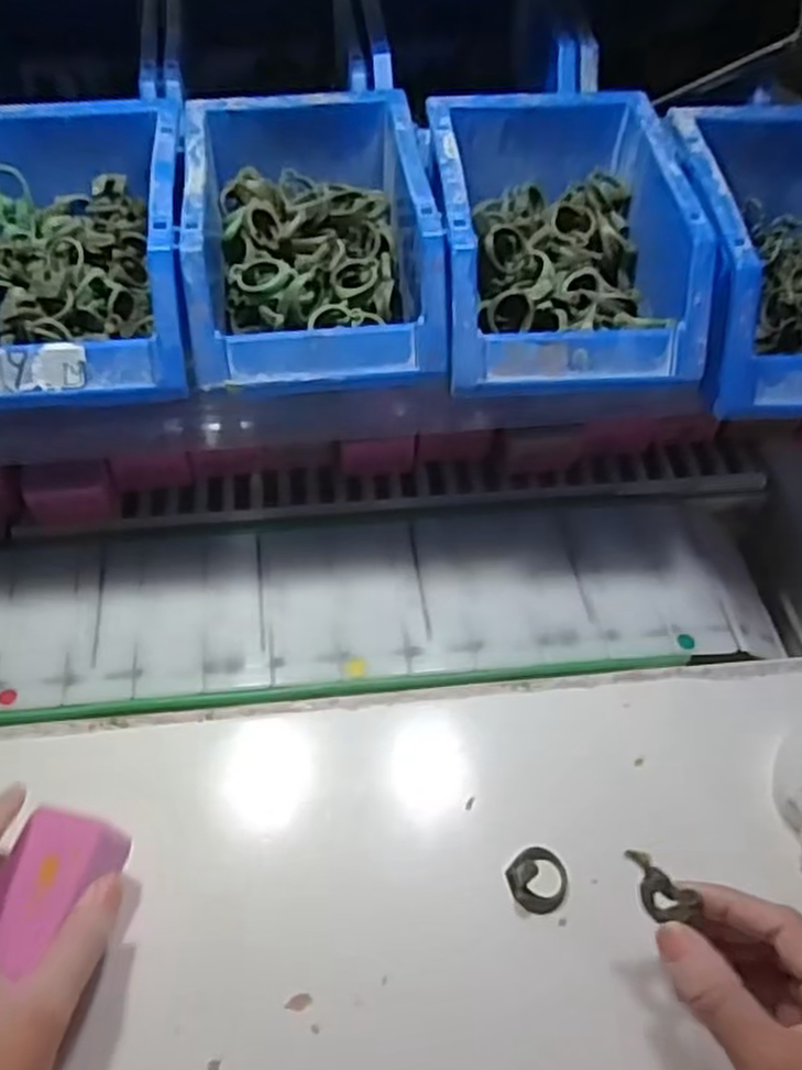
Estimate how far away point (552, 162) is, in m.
0.388
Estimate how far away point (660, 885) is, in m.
0.334
